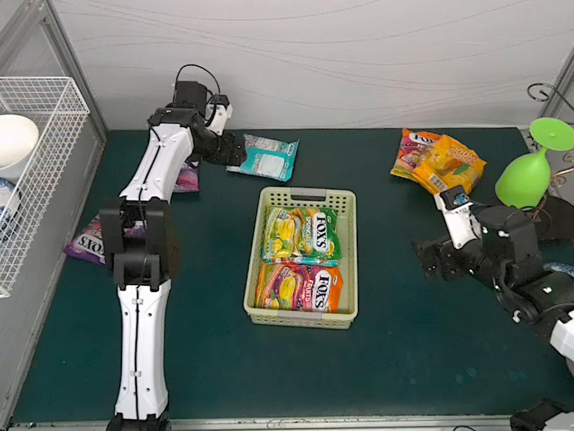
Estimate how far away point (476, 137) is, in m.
1.153
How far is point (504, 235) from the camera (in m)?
0.602
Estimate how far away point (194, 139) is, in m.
0.796
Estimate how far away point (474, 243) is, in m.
0.702
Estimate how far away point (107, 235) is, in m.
0.634
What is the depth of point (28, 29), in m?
0.882
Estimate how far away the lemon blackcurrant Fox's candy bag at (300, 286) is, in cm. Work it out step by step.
Actual span ≈ 9.2 cm
Edge pixels: (298, 309), (301, 263)
Span in pixels = √((301 − 298)² + (309 − 263)²) = 46 px
Focal length ≈ 460 px
Distance from the camera = focal length × actual span / span in pixels = 460 × 9.2 / 46 = 92.0 cm
